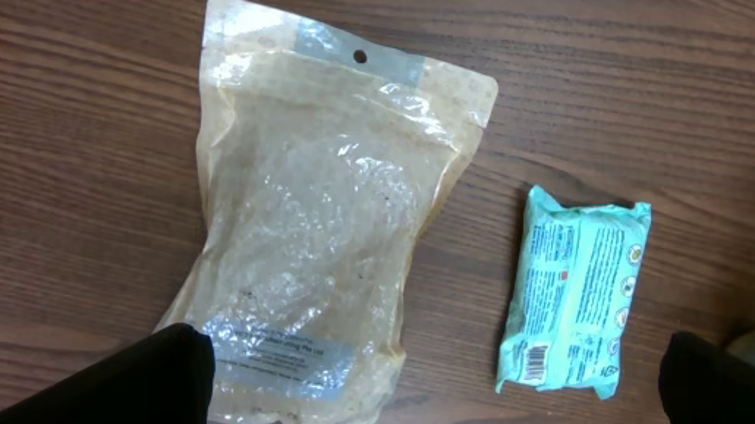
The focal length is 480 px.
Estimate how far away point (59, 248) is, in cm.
26.5
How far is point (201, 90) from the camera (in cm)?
24.6
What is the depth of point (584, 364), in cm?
29.2
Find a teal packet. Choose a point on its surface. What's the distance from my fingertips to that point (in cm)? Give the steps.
Where the fingertips would meet: at (425, 353), depth: about 9.5 cm
Teal packet: at (584, 241), depth: about 27.5 cm
Forward = object depth - fingertip depth = 27.5 - 9.5 = 18.0 cm
Right of the fingertips: about 9.0 cm
Down from the fingertips: about -0.1 cm
Distance = sqrt(forward^2 + right^2 + down^2) = sqrt(18.0^2 + 9.0^2 + (-0.1)^2) = 20.1 cm
